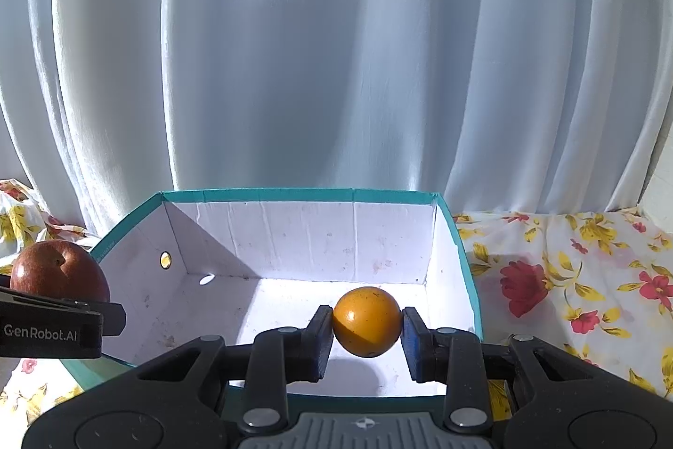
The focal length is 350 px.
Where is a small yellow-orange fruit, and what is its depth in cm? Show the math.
Location: (367, 319)
Edges: (367, 286), (367, 357)
Apparent span = 357 − 286 = 71 px
Real span ≈ 2.6 cm
Distance = focal length × real span ÷ apparent span = 350 × 2.6 ÷ 71 = 12.8 cm
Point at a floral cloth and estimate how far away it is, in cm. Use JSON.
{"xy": [605, 287], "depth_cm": 34.0}
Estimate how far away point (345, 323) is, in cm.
12.4
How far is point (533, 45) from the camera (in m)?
0.338
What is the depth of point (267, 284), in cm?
36.3
